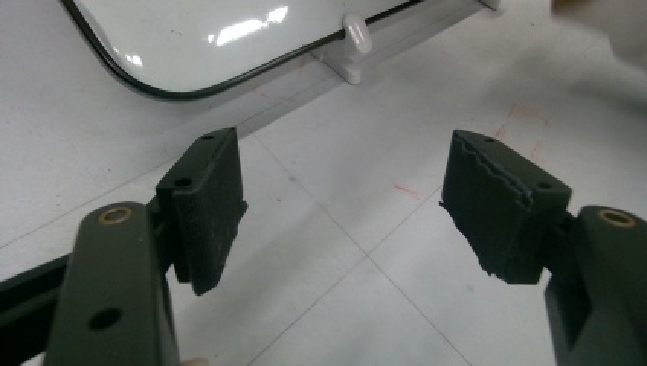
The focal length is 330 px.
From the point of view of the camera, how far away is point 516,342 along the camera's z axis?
13.6cm

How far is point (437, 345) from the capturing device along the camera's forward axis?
131 millimetres

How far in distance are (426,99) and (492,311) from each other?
0.125m

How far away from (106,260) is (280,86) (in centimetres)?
14.8

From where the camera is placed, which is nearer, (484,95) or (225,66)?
(225,66)

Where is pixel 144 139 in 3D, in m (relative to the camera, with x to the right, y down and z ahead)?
(-0.086, -0.021, 0.159)

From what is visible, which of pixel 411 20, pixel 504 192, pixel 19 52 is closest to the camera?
pixel 504 192

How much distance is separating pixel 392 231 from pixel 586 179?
0.131 metres

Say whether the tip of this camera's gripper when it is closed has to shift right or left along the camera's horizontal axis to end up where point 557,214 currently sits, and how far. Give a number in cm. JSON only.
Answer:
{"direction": "right", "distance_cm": 4.9}

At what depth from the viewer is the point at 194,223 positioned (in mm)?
78

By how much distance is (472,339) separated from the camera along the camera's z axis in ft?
0.440

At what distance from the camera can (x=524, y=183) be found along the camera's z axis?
77mm

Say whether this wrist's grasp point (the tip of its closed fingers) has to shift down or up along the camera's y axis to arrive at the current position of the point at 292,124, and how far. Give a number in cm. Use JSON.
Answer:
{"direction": "up", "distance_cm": 2.7}

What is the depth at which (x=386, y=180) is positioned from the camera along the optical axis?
169mm

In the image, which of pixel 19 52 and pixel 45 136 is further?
pixel 19 52

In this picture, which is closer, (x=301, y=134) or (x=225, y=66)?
(x=225, y=66)

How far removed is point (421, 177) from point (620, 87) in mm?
201

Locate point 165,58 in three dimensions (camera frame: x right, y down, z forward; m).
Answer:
(-0.063, -0.049, 0.130)

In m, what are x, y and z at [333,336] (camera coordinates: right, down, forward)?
(0.004, 0.059, 0.126)

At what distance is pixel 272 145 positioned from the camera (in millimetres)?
169

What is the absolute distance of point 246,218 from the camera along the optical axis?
0.478ft

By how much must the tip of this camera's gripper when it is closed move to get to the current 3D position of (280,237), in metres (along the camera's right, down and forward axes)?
(-0.024, 0.028, 0.036)

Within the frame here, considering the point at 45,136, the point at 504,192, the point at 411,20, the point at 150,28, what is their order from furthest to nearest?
the point at 411,20
the point at 45,136
the point at 150,28
the point at 504,192

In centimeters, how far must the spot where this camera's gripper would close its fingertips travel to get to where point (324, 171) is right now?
5.8

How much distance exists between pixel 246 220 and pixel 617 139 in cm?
24.2

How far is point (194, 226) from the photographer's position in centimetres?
7.8
